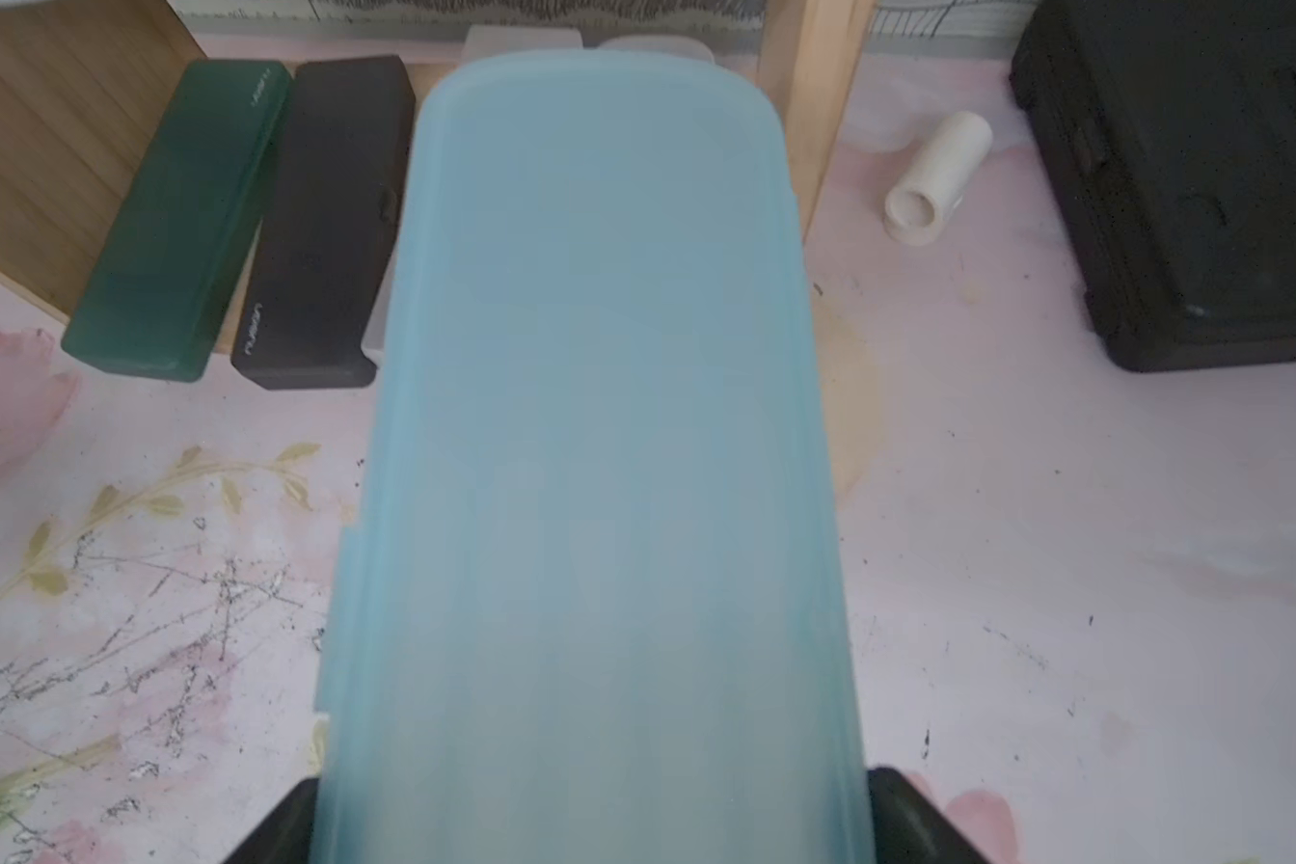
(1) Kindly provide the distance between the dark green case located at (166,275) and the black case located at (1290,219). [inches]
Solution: Roughly 23.0 in
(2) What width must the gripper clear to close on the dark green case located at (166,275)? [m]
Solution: Roughly 0.080 m
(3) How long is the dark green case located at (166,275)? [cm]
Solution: Roughly 19.7 cm
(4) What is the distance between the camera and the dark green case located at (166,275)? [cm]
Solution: Roughly 35.4 cm
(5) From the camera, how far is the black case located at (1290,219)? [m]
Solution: Roughly 0.324 m
